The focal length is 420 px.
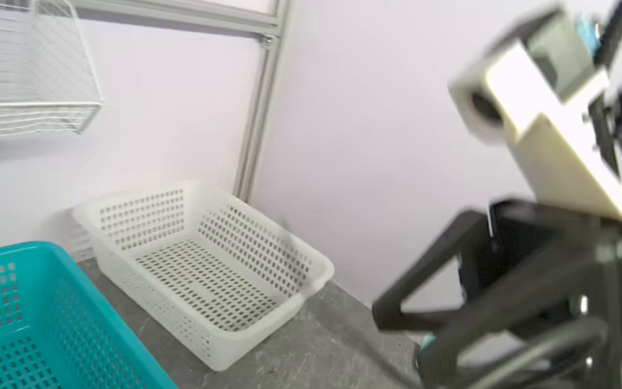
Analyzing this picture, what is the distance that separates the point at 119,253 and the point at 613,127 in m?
0.56

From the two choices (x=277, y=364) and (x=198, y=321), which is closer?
(x=198, y=321)

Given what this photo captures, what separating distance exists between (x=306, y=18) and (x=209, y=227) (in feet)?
1.41

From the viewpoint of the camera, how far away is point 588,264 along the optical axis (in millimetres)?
144

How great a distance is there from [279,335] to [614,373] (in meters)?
0.56

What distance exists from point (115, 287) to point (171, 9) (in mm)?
410

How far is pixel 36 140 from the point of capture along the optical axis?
2.004 feet

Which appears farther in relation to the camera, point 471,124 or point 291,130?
point 291,130

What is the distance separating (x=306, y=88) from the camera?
2.876ft

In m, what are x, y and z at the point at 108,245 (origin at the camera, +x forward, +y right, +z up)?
(0.581, -0.276, -0.067)

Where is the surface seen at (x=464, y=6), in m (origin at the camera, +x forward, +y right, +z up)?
(0.680, 0.248, 0.280)

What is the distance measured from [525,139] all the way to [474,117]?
0.02 meters

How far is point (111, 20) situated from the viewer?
0.62 metres

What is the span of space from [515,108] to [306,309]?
0.62 metres

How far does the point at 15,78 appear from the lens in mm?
538

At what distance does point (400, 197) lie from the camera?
0.80 meters

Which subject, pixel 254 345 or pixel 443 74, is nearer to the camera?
pixel 254 345

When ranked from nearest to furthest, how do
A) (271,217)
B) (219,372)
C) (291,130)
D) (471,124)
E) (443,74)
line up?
(471,124) < (219,372) < (443,74) < (291,130) < (271,217)

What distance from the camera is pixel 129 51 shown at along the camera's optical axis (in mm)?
663

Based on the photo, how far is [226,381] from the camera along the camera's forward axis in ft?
1.86

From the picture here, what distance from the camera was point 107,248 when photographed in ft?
1.90

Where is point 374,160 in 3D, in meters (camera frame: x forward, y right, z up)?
(0.814, 0.126, 0.060)

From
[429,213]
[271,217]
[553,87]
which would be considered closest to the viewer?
[553,87]
